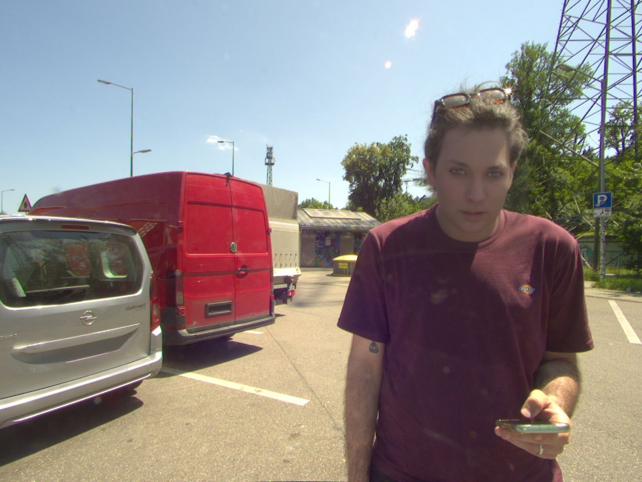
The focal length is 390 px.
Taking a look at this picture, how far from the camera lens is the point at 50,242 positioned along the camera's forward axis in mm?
3006

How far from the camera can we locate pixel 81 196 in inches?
242

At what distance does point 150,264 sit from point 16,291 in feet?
3.95

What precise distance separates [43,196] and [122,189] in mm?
2677

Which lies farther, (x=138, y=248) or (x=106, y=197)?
(x=106, y=197)

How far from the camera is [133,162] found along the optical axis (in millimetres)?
26299

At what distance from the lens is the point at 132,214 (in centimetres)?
527

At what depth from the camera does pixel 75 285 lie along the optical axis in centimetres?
307

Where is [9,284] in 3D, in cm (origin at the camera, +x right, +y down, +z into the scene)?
(-244, 32, 280)

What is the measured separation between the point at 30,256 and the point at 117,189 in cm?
268

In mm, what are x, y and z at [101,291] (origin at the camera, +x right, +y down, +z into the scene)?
(-2032, 431, 3325)

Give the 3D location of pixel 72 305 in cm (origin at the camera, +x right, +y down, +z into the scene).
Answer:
(-209, 50, 302)

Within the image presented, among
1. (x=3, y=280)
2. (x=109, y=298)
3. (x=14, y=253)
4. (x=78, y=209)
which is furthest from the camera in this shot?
(x=78, y=209)

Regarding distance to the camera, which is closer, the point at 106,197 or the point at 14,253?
the point at 14,253

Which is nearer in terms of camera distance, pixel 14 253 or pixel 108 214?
pixel 14 253

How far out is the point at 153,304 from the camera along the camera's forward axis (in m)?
3.68

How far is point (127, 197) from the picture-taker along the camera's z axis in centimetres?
541

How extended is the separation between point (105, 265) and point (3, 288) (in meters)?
1.50

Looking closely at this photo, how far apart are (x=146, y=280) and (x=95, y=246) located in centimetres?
71

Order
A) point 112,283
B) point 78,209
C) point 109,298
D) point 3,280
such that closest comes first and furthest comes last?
point 3,280
point 109,298
point 112,283
point 78,209

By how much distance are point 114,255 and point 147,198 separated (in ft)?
5.95

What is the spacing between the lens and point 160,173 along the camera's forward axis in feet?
16.7

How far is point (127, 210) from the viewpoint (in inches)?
211
